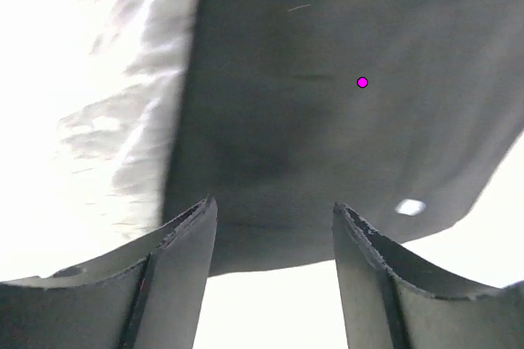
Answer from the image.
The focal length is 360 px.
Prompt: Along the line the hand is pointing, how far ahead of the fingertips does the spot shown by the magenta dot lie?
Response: Approx. 2.9 in.

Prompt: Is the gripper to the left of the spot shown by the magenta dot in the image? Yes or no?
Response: Yes.

